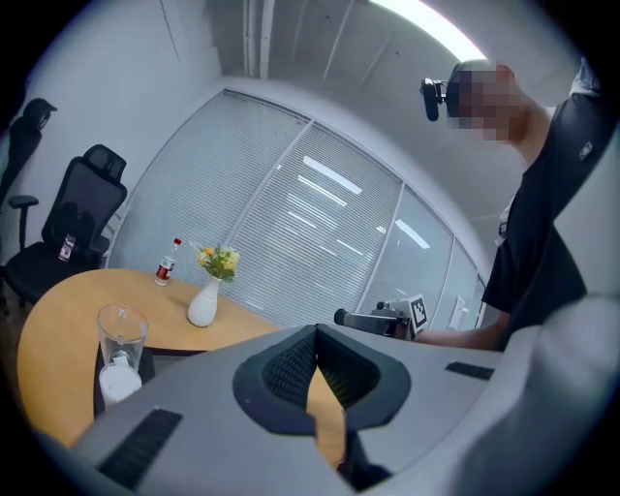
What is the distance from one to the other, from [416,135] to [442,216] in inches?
43.01

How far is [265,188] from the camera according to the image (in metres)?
1.02

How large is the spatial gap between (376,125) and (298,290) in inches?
77.16

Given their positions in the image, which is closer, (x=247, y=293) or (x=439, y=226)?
(x=247, y=293)

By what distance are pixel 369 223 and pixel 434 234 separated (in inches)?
37.61

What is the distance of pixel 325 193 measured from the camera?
3.682 ft

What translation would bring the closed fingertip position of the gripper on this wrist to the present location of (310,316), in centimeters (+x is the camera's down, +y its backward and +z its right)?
(44.6, -91.4, -1.7)

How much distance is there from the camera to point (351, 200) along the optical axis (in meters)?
1.17

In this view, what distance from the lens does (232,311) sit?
0.72m

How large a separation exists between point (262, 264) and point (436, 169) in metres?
2.37

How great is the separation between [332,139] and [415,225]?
118.7cm

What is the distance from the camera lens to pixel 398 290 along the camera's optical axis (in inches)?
48.10

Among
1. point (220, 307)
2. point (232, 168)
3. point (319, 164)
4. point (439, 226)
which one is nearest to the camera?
point (220, 307)

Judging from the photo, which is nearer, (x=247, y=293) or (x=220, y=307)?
(x=220, y=307)

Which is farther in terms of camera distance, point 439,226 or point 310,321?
point 439,226

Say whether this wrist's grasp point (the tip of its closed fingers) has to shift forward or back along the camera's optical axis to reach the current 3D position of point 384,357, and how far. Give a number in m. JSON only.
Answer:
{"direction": "back", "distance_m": 0.054}

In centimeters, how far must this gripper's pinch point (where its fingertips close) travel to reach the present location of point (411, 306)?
22.5

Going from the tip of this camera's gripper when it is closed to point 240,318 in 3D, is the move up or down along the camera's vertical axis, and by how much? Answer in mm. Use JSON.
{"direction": "down", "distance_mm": 318}

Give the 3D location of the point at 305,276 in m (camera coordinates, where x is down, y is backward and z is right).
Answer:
(0.200, -1.040, -0.044)

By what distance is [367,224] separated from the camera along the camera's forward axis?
118.6cm

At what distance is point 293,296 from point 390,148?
1829 mm

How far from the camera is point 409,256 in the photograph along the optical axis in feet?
4.19

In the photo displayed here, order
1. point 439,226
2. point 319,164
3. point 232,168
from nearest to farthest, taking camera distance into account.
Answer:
point 232,168 < point 319,164 < point 439,226

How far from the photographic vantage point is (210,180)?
92.5 cm

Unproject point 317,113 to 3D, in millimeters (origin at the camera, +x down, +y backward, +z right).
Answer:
(-1368, -1163, 55)

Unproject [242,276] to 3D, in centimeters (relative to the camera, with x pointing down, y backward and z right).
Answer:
(19.0, -94.1, -47.5)

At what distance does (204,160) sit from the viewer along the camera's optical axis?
0.92 meters
